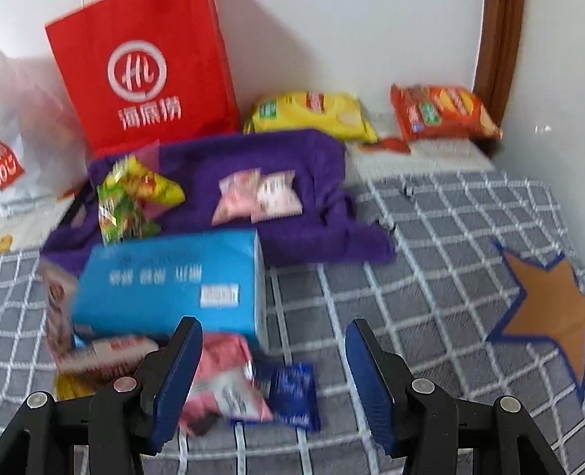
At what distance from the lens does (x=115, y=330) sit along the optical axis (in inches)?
7.46

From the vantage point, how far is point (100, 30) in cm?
26.9

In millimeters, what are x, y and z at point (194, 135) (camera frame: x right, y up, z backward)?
(-134, 142, -403)

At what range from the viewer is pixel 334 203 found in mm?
290

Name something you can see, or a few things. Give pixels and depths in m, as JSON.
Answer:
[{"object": "red bag", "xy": [146, 62], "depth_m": 0.318}, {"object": "grey checked cover", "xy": [420, 255], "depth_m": 0.283}, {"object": "pink packet", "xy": [225, 381], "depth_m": 0.167}]

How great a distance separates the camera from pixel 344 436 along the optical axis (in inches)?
7.09

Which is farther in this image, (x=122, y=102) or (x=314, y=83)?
(x=314, y=83)

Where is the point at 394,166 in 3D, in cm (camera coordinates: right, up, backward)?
(13.6, 9.4, -39.4)

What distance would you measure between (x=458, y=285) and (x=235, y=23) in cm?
45.4

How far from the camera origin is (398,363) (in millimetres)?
84

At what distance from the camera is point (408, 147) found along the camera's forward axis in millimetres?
433

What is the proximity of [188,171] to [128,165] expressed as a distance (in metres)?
0.10

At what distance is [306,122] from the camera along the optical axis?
41.9 cm

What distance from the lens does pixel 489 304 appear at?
0.24 metres

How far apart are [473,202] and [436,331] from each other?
0.19m

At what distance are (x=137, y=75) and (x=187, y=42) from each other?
82mm

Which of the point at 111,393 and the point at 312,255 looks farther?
the point at 312,255

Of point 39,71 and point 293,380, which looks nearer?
point 293,380
